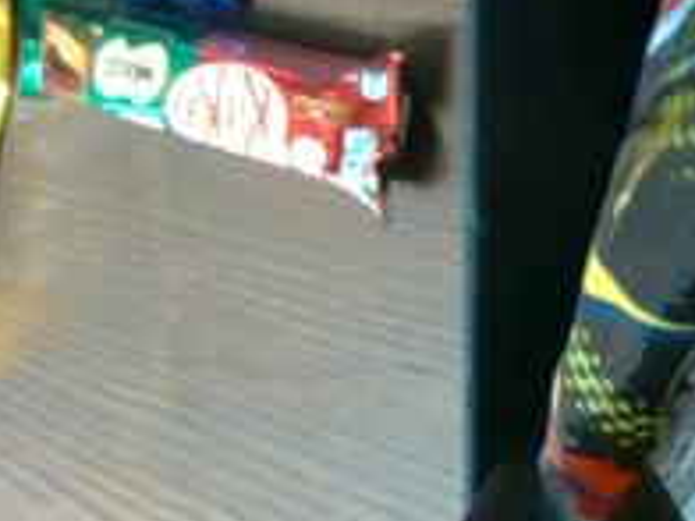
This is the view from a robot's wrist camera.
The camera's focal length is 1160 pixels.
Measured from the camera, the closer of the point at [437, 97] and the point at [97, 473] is the point at [437, 97].
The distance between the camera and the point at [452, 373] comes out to 28 cm.
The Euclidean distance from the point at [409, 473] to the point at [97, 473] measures 13 cm.
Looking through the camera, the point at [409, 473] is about 30 cm away.
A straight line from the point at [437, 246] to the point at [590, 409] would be 19 cm long.
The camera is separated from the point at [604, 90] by 18 cm.
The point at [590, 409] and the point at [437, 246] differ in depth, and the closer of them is the point at [590, 409].
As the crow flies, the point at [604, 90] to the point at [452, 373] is 11 cm.
